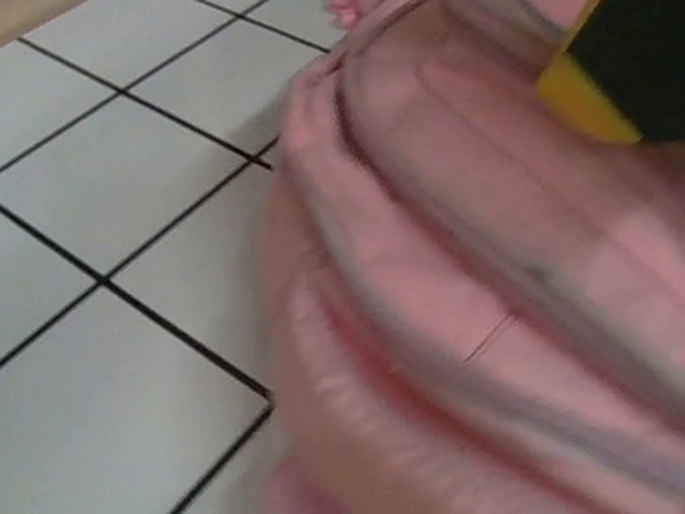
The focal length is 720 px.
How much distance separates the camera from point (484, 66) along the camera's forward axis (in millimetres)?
249

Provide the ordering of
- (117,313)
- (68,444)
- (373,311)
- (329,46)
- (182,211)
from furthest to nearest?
(329,46) > (182,211) > (117,313) > (68,444) > (373,311)

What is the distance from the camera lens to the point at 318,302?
228 millimetres

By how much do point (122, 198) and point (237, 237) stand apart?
6.4 centimetres

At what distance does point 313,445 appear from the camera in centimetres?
21.5

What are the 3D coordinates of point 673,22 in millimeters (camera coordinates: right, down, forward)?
(75, -53, 166)

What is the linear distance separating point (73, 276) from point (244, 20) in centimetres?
22.0

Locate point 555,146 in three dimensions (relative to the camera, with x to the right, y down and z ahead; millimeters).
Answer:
(69, -36, 235)

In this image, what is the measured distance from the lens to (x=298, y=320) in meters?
0.23

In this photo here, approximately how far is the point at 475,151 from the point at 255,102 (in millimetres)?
186

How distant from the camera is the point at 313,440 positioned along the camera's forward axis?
0.21 meters

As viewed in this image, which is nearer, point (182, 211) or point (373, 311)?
point (373, 311)

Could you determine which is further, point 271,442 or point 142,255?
point 142,255

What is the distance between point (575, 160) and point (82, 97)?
0.28 m

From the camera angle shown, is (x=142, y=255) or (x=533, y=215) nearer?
(x=533, y=215)

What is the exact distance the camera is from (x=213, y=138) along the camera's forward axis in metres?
0.38

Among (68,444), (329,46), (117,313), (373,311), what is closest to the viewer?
(373,311)

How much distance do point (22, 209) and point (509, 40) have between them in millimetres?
237

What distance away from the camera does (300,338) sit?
22.2 centimetres

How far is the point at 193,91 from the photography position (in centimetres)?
40.3

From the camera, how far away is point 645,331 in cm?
21.5

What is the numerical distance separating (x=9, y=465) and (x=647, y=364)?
21.7 cm

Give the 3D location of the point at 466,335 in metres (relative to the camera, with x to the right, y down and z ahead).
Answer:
(0.037, 0.024, 0.220)
